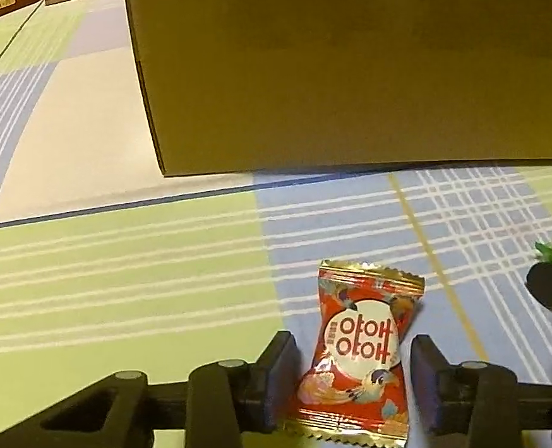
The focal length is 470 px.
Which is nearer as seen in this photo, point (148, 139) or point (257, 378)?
point (257, 378)

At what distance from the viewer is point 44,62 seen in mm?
332

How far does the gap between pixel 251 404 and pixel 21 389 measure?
0.387 ft

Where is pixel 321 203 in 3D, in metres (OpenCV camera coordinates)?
(0.021, -0.010, 0.224)

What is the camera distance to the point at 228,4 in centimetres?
16.7

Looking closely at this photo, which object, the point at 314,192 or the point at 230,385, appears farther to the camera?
the point at 314,192

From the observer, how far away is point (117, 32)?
359 mm

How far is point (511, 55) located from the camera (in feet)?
0.604

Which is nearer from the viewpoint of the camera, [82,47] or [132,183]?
[132,183]

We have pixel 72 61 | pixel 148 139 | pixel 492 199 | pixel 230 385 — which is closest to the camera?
pixel 230 385

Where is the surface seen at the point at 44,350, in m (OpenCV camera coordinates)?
(-0.097, 0.050, 0.173)

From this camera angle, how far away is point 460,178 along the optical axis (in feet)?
0.767

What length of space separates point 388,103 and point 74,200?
0.163m

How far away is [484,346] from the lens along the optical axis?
0.550ft

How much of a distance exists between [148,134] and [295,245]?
0.383 feet

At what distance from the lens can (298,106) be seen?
0.206m

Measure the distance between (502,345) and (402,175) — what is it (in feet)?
0.341

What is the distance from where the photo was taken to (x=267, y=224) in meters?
0.216

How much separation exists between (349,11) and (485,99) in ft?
0.270

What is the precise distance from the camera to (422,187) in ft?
0.757

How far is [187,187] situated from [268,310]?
82mm

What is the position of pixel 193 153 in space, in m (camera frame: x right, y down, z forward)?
(-0.040, -0.034, 0.225)

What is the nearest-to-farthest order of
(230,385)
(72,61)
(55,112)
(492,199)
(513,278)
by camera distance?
(230,385) < (513,278) < (492,199) < (55,112) < (72,61)
